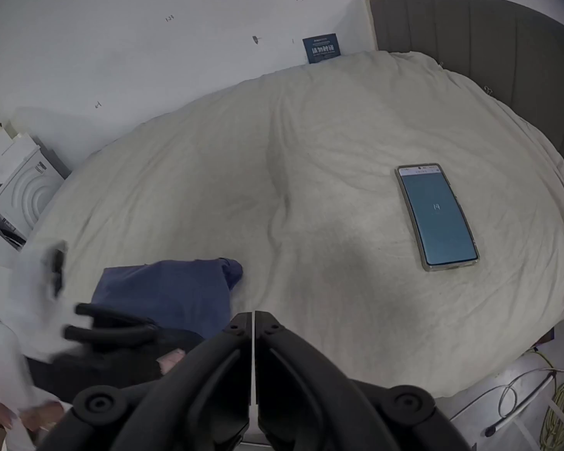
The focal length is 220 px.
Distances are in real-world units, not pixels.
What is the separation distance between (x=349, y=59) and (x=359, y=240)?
881 mm

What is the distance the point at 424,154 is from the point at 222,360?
38.5 cm

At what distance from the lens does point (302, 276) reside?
0.799 feet

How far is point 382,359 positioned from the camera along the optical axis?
0.573 ft

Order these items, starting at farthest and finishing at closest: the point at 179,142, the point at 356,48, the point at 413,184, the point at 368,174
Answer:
the point at 356,48
the point at 179,142
the point at 368,174
the point at 413,184

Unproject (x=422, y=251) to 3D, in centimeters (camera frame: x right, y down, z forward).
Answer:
(16.6, 3.0, 22.5)

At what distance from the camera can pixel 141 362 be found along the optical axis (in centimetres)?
10.5

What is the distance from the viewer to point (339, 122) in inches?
16.06

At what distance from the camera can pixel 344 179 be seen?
316 millimetres

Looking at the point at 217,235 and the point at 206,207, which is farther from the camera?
the point at 206,207

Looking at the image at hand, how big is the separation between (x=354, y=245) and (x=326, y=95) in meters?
0.439

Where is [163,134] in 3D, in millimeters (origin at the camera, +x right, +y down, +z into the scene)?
(-416, -330, 662)

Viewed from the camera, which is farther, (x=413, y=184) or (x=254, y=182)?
(x=254, y=182)

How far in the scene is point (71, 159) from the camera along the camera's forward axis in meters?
1.042

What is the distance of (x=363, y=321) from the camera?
0.201 metres

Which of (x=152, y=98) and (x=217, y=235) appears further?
(x=152, y=98)

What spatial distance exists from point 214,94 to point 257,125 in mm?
585

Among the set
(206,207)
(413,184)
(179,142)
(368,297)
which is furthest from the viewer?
(179,142)

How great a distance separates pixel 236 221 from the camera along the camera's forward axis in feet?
1.039

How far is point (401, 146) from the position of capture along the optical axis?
326mm

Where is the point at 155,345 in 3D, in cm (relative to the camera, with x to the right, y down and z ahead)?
(-8.4, 8.4, 11.9)

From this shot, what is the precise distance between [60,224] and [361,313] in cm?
94.1

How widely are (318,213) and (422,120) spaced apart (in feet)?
1.006
